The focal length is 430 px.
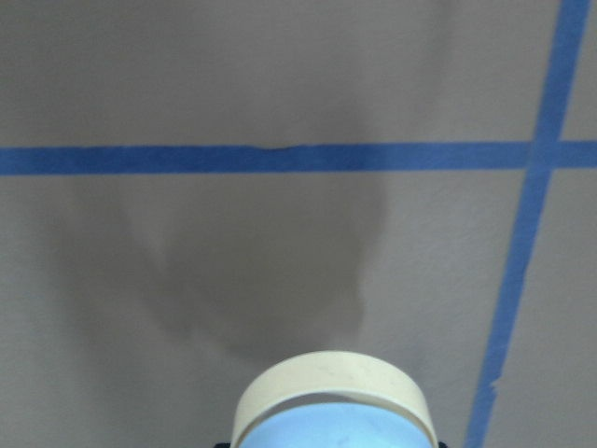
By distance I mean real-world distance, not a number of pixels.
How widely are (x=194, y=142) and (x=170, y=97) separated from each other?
17 millimetres

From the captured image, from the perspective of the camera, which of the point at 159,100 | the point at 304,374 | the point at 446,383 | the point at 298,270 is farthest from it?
the point at 446,383

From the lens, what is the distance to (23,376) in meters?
0.192

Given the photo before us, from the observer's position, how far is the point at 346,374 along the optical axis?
4.79 inches

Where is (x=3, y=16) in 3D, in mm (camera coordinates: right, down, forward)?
(-93, -66, 134)

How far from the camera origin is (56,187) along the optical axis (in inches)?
6.18

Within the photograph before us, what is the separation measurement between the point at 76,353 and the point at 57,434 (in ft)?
0.171

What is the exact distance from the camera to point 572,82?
14.7 centimetres

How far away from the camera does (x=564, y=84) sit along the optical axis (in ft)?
0.483

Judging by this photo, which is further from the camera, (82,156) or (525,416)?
(525,416)

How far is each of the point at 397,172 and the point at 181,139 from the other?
0.078m

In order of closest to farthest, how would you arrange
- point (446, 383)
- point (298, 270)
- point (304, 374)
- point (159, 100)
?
point (304, 374) → point (159, 100) → point (298, 270) → point (446, 383)

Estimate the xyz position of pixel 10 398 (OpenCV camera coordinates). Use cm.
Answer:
(-13.2, 7.9, 19.7)

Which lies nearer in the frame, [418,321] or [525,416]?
[418,321]

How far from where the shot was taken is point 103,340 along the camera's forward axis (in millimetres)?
185

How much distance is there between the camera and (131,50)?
14.0cm

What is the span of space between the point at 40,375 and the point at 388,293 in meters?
0.157

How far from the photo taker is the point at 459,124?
0.151 meters

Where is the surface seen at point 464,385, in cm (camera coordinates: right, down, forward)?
(7.6, 7.3, 19.8)

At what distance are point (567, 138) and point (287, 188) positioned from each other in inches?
4.01

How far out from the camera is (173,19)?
0.136 m

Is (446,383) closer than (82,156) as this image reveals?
No

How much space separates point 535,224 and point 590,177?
0.025 m
